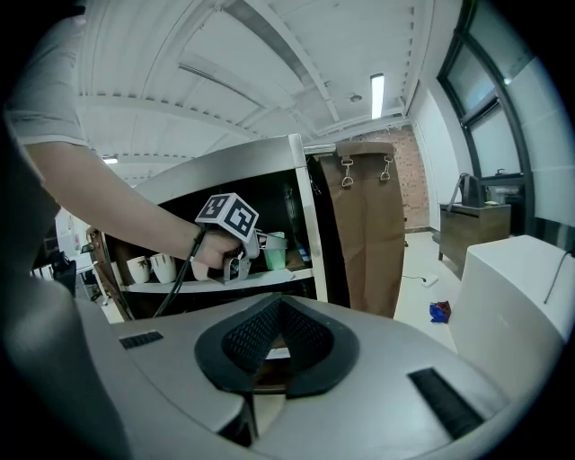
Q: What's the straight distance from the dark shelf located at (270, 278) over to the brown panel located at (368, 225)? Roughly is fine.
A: around 29 centimeters
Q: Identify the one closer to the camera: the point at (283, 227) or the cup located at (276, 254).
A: the cup located at (276, 254)
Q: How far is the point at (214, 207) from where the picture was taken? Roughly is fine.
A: around 21 centimeters
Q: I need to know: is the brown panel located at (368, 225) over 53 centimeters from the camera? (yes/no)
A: no
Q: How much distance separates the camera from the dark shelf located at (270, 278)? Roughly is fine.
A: around 32 centimeters
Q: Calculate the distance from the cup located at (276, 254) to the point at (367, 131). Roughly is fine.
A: around 373 centimeters
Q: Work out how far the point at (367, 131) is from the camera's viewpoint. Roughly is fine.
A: around 250 centimeters
